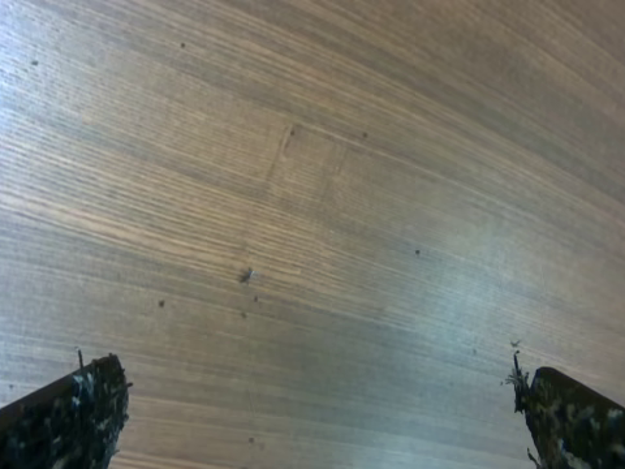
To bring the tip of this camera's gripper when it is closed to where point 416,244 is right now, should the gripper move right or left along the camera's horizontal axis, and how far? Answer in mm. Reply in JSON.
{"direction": "right", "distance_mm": 67}

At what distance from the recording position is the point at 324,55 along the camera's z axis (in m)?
0.247

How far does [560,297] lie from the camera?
0.333 m

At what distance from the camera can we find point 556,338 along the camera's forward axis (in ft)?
1.116

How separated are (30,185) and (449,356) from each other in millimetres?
288

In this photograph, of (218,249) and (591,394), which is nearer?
(591,394)

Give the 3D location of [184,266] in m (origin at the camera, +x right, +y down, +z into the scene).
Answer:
(-0.074, 0.018, 0.248)

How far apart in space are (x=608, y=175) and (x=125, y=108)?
34.8cm

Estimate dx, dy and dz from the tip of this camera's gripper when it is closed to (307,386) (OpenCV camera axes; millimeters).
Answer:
(-7, 68, 190)

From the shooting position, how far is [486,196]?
29.5 cm

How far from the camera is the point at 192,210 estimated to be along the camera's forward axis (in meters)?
0.243

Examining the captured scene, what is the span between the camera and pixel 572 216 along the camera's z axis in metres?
0.320

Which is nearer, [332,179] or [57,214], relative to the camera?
[57,214]

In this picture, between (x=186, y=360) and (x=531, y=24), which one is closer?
(x=186, y=360)

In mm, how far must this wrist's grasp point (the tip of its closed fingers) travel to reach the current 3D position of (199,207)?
171

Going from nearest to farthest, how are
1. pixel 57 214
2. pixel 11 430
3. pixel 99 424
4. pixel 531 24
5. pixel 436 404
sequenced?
pixel 11 430
pixel 99 424
pixel 57 214
pixel 531 24
pixel 436 404

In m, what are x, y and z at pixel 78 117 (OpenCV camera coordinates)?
(-0.119, -0.059, 0.220)

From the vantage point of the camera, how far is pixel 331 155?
25.9 centimetres

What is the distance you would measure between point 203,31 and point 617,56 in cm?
29.8

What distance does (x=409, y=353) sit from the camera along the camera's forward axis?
0.991 feet

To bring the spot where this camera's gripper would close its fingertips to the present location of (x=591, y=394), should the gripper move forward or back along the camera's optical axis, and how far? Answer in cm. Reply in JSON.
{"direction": "back", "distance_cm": 2.1}

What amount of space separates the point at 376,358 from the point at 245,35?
0.222m

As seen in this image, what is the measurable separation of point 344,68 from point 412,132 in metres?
0.059

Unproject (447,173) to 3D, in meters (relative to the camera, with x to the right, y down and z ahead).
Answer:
(0.092, -0.041, 0.283)

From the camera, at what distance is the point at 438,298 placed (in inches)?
11.81

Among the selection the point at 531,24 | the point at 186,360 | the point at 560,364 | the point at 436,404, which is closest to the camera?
the point at 186,360

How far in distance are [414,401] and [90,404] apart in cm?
27.4
